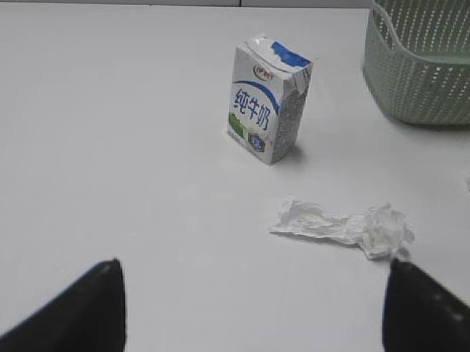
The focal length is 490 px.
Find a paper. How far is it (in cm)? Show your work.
Pixel: (380, 231)
Endpoints: (275, 223), (413, 233)
Apparent size = sqrt((413 - 275)^2 + (233 - 223)^2) = 138 px
True size: about 10.6 cm
Depth = focal length * true size / apparent size = 490 * 10.6 / 138 = 37.6 cm
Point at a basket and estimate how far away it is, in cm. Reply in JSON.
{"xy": [463, 80], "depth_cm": 46.0}
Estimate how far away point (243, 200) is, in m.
0.425
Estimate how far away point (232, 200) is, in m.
0.425
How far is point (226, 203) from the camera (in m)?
0.421
